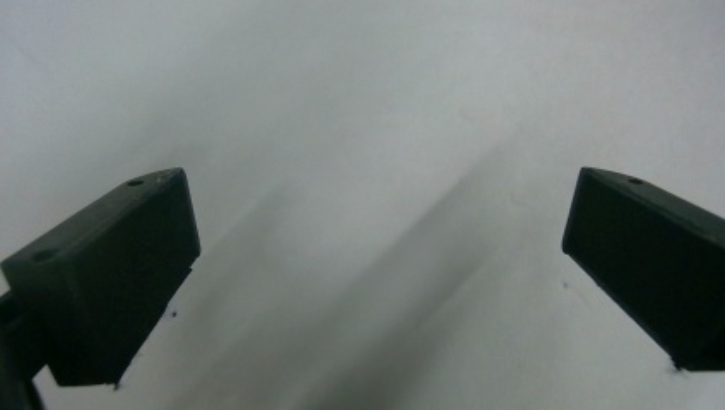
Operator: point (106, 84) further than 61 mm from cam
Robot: yes
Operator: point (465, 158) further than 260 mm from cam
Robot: no
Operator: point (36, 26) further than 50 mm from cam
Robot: yes
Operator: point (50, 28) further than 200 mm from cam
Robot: no
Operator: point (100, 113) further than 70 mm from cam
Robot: yes
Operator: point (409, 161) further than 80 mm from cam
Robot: yes
